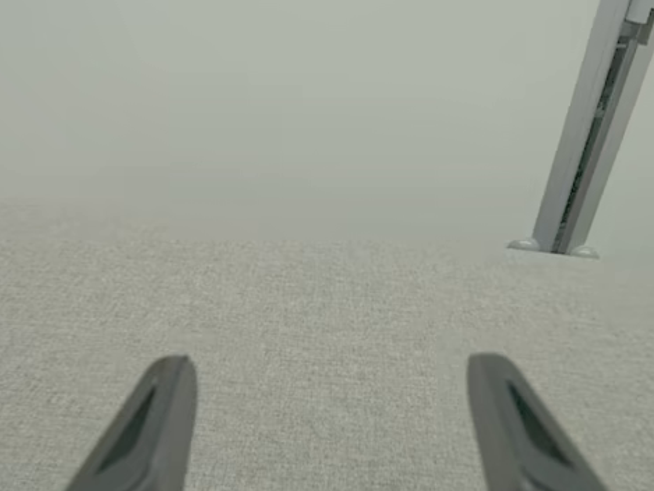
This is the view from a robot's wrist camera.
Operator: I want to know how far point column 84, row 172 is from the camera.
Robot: 810 mm
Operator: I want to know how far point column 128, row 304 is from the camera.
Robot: 344 mm
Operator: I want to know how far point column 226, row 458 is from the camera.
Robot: 251 mm
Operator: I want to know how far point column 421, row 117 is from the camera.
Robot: 755 mm
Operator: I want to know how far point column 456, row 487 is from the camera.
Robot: 247 mm
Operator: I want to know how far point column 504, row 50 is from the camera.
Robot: 717 mm
